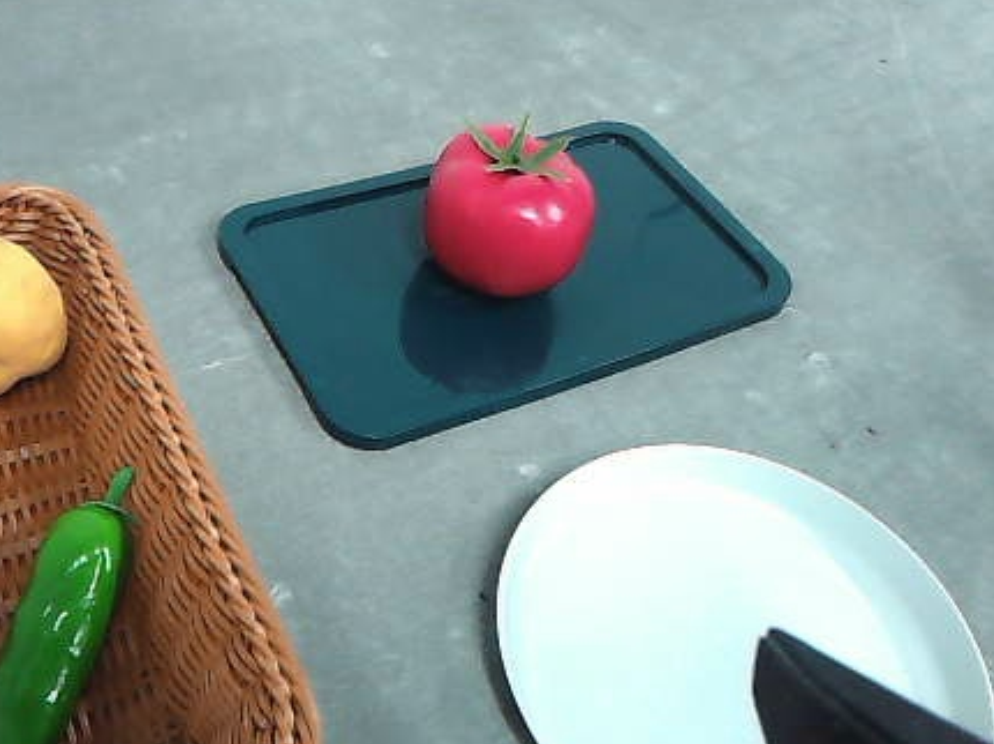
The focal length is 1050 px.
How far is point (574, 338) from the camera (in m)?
0.513
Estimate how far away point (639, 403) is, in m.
0.496
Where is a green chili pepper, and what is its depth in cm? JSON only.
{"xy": [58, 631], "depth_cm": 34.4}
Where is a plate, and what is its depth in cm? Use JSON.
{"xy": [648, 571], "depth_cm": 42.7}
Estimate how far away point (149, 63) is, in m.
0.634
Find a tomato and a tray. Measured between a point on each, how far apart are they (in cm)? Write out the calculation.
Tomato: at (509, 202), depth: about 47.8 cm
Tray: at (403, 354), depth: about 49.4 cm
Gap across the image: about 8.4 cm
Depth gap = 49.4 - 47.8 = 1.6 cm
Total distance = sqrt(gap across the image^2 + depth gap^2) = sqrt(8.4^2 + 1.6^2) = 8.6 cm
